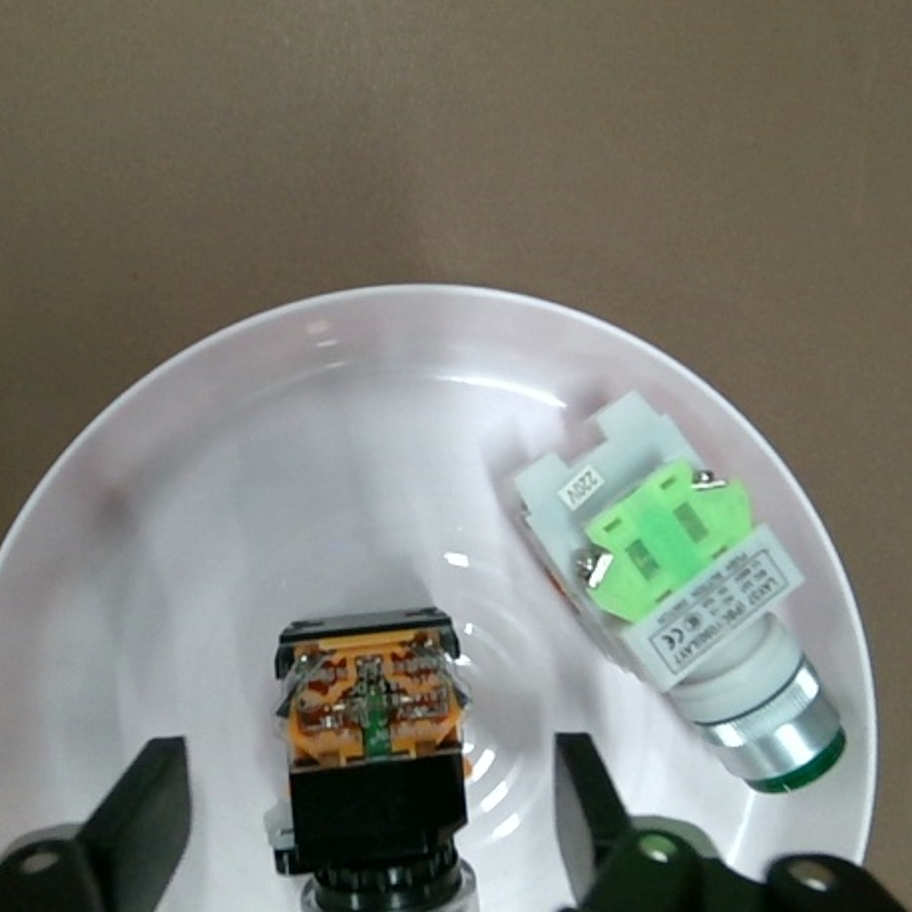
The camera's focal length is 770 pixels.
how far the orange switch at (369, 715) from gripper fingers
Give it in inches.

Roughly 1.1 inches

